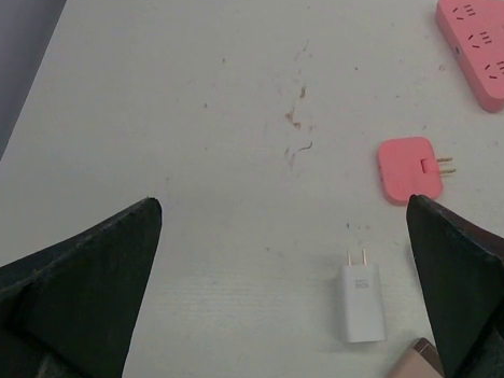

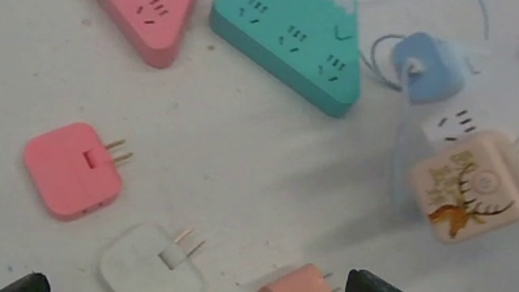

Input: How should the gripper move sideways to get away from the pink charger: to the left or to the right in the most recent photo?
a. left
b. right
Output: b.
